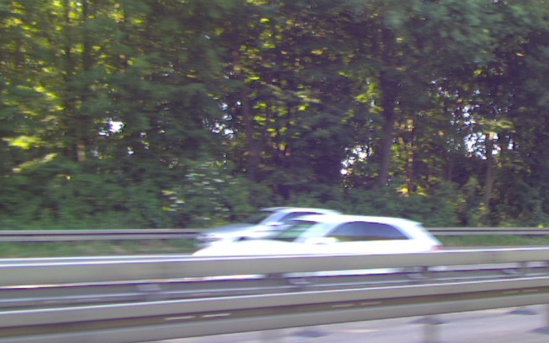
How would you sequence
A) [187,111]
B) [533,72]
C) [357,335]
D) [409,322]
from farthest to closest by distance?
[533,72] > [187,111] > [409,322] > [357,335]

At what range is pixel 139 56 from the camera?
845 inches

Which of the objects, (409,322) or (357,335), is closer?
(357,335)

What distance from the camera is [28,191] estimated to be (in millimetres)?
22852

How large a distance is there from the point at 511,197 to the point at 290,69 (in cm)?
2123

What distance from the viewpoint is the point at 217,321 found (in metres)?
5.64

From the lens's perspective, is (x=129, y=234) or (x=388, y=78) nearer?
(x=129, y=234)

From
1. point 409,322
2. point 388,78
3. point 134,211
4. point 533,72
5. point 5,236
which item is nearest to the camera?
point 409,322

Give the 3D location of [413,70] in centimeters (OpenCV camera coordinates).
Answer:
(613, -427, 2865)

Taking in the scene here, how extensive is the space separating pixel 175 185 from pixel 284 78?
8891 mm

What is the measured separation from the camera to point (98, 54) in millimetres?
24097

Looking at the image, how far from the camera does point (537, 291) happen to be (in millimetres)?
7549

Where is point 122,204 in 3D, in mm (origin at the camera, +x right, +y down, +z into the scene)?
(-5499, 1161, 24217)

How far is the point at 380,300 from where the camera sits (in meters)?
6.53

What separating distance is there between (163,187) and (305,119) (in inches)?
239

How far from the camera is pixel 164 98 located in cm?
2360

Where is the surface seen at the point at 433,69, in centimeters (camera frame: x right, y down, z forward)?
(658, -403, 2681)

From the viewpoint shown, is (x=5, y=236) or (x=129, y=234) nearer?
(x=5, y=236)

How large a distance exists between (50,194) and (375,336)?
56.6ft

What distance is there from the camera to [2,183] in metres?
22.4

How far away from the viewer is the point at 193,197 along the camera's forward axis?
2424cm

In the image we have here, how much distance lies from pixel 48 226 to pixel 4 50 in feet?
17.8

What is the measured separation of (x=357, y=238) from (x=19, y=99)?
14452 millimetres
